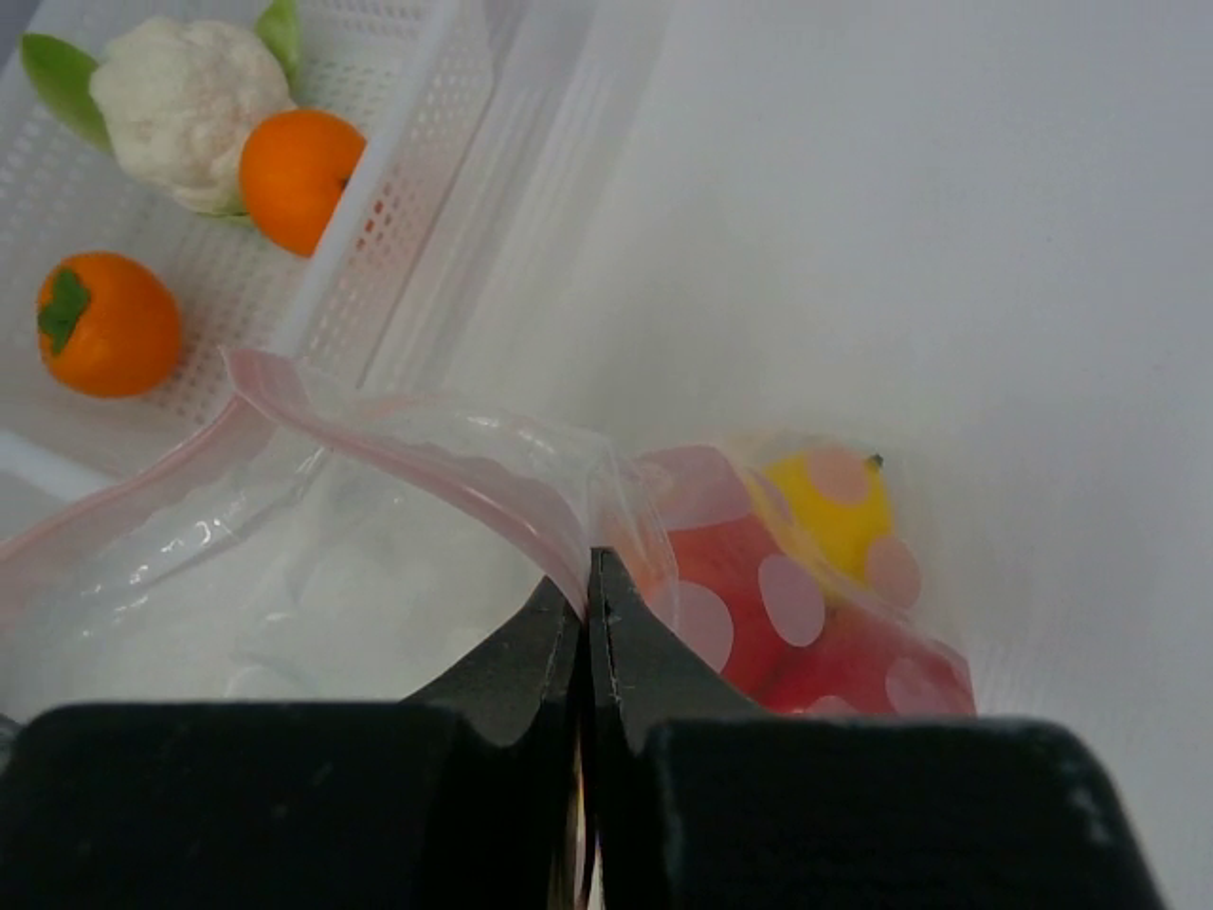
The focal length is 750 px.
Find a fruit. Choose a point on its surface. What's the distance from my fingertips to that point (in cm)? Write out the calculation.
Where the fingertips would meet: pixel (587, 562), depth ≈ 14.9 cm
Fruit: pixel (107, 313), depth ≈ 40.5 cm
Forward = object depth - fingertip depth = 40.5 - 14.9 = 25.6 cm
Right of the fingertips ≈ -27.2 cm
Down from the fingertips ≈ -10.2 cm
Distance = √(forward² + right² + down²) = √(25.6² + (-27.2)² + (-10.2)²) = 38.7 cm
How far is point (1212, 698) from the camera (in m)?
0.287
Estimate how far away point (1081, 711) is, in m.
0.297
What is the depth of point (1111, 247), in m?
0.336
